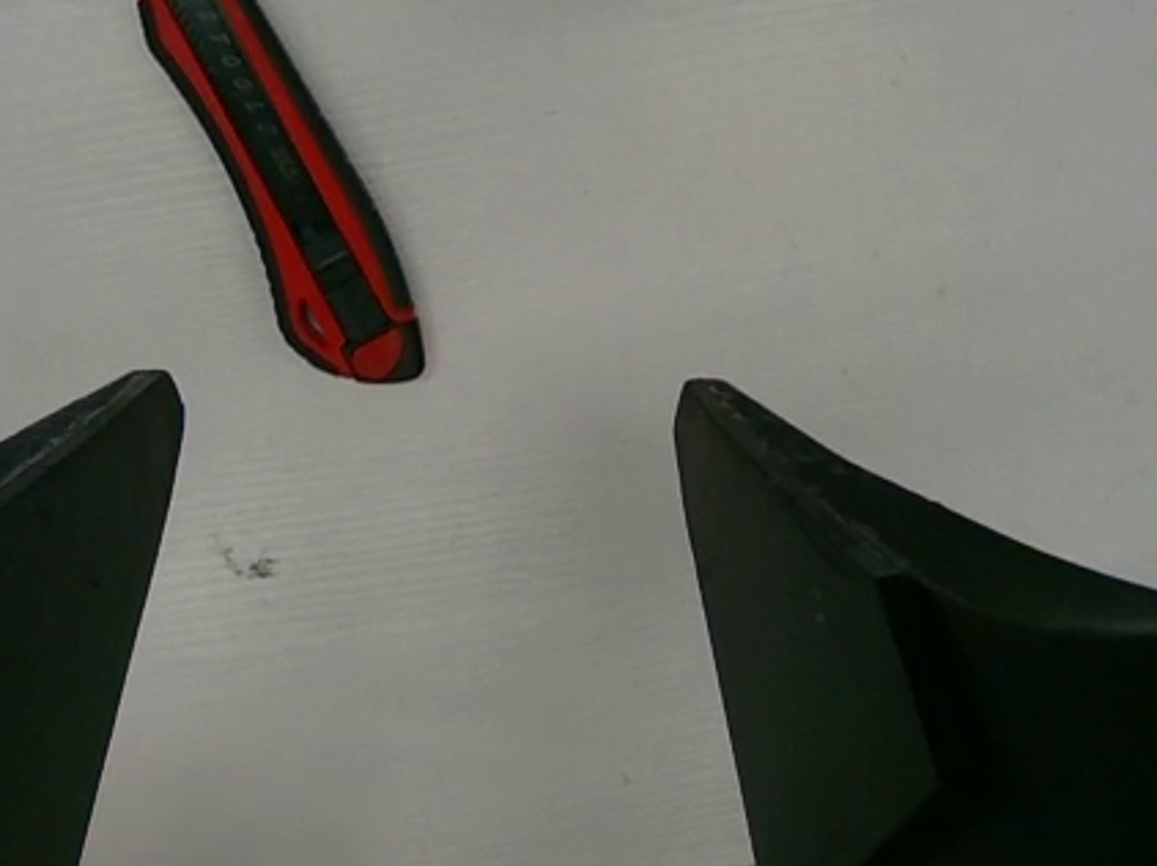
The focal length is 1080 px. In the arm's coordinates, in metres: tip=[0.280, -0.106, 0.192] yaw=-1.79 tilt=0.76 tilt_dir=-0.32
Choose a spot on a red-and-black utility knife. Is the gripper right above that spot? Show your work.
Red-and-black utility knife: pixel (346, 313)
Going straight down, the gripper lands at: (397, 264)
Gap right in the picture: about -0.014 m
Gap up in the picture: about -0.013 m
Picture right, in the arm's axes = (cos(yaw), sin(yaw)) = (cos(-1.79), sin(-1.79)) = (-0.217, -0.976)
Picture up, in the arm's axes = (-sin(yaw), cos(yaw)) = (0.976, -0.217)
Move = gap right * picture right + gap up * picture up = -0.014 * (-0.217, -0.976) + (-0.013) * (0.976, -0.217) = (-0.010, 0.016) m
Goal = tip + move = (0.280, -0.106) + (-0.010, 0.016) = (0.270, -0.090) m
Length of the move = sqrt((-0.010)^2 + 0.016^2) = 0.019 m
Lined up (within 0.02 m)? 0.019 < 0.02, so yes
